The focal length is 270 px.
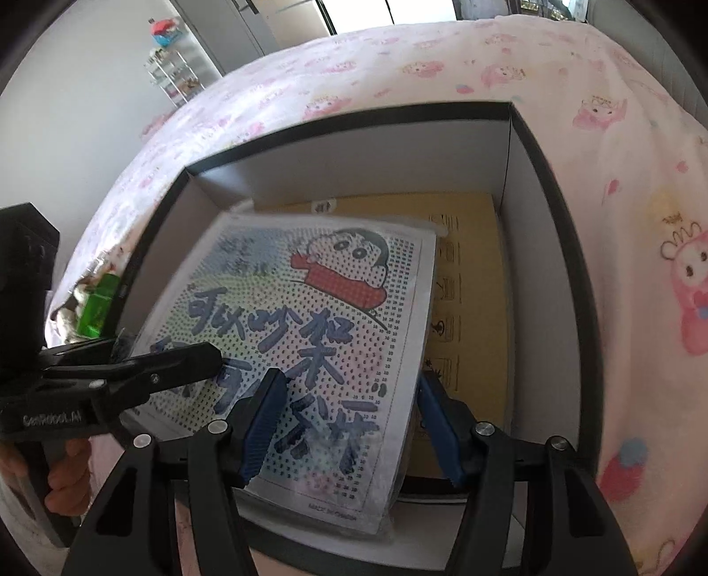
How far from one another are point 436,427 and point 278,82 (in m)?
0.71

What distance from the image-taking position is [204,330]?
0.463 ft

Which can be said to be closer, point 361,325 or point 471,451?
point 471,451

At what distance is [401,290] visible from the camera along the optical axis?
0.13 meters

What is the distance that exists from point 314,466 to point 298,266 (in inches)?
4.08

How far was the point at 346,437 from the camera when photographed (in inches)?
4.01

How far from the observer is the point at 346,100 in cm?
32.1

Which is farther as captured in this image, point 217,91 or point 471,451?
point 217,91

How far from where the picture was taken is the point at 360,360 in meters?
0.12

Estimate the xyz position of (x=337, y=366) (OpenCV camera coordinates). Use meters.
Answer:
(-0.006, 0.028, 0.118)

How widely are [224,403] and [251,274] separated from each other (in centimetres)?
7.7

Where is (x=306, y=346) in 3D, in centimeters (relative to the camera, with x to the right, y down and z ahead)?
(-2.1, 2.0, 12.5)

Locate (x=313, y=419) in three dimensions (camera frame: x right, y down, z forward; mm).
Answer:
(-16, 49, 107)

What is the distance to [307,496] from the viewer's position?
9.0cm

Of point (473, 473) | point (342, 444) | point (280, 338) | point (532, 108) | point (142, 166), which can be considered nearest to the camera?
point (473, 473)

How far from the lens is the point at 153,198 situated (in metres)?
0.41

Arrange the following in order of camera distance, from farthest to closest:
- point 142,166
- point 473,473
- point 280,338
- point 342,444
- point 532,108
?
point 142,166 → point 532,108 → point 280,338 → point 342,444 → point 473,473

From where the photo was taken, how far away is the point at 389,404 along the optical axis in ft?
0.35

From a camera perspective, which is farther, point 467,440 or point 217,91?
point 217,91

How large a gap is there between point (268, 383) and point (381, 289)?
70 mm

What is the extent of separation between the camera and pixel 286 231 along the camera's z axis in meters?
0.17

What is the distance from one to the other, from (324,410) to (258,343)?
49 mm

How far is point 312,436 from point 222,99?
887 millimetres
